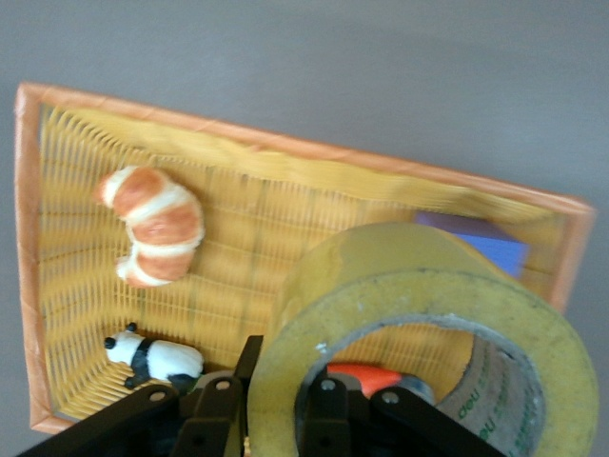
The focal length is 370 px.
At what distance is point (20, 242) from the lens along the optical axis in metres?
0.269

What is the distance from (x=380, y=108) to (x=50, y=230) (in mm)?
278

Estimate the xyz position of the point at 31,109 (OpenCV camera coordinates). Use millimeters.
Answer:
(-188, -84, 250)

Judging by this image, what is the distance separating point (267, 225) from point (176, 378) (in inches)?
6.26

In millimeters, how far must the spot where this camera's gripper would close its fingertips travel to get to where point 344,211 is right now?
176

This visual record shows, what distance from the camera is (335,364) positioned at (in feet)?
1.136

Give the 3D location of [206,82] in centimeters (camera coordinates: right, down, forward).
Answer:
(-8.2, -12.2, 29.8)

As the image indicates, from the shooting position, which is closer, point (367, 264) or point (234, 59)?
point (367, 264)

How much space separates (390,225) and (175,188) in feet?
0.650

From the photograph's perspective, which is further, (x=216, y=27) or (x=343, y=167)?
(x=216, y=27)

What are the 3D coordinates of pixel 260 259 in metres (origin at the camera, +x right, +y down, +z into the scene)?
(-0.042, 0.024, 0.330)

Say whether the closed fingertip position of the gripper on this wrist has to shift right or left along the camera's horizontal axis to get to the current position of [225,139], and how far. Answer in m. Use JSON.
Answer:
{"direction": "left", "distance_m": 0.045}

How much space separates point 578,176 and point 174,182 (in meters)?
0.340

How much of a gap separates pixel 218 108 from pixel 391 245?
0.232 metres

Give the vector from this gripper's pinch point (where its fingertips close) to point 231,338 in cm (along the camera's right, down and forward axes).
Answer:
(-6.2, 3.9, 18.7)

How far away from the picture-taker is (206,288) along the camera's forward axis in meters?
0.339

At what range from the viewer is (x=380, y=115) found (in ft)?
0.983

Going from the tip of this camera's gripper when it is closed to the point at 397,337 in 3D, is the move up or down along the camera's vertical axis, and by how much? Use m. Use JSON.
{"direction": "down", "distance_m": 0.035}

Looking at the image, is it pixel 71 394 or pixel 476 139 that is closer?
pixel 476 139

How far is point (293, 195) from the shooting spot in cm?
31.5

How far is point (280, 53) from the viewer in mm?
291

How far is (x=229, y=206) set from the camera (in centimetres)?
31.9

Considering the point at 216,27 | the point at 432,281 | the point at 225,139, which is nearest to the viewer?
the point at 432,281

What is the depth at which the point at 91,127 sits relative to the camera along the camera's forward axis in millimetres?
280

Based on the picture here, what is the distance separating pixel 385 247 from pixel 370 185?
164 mm

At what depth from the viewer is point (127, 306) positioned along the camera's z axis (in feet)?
1.138

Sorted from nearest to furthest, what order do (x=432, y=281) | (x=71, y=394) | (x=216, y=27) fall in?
(x=432, y=281), (x=216, y=27), (x=71, y=394)
